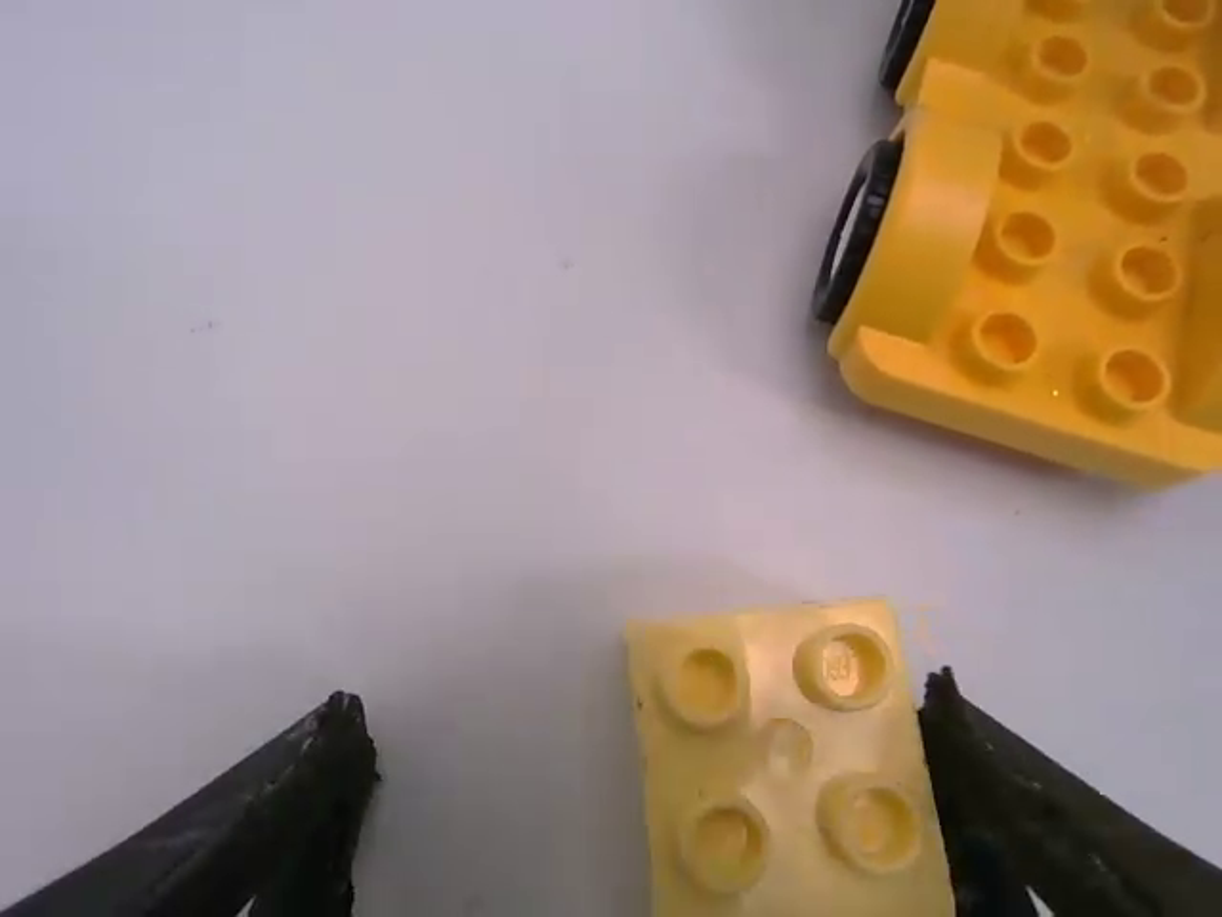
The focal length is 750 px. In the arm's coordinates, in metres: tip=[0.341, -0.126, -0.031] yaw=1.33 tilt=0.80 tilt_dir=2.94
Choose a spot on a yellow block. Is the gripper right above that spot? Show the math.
Yellow block: at (783, 759)
Going straight down, the gripper lands at: (631, 736)
Gap right in the picture: about 0.016 m
Gap up in the picture: about -0.002 m
Picture right, in the arm's axes = (cos(yaw), sin(yaw)) = (cos(1.33), sin(1.33)) = (0.238, 0.971)
Picture up, in the arm's axes = (-sin(yaw), cos(yaw)) = (-0.971, 0.238)
Move = gap right * picture right + gap up * picture up = 0.016 * (0.238, 0.971) + (-0.002) * (-0.971, 0.238) = (0.006, 0.015) m
Goal = tip + move = (0.341, -0.126) + (0.006, 0.015) = (0.347, -0.111) m
Length of the move = sqrt(0.006^2 + 0.015^2) = 0.016 m
Lined up (within 0.02 m)? 0.016 < 0.02, so yes
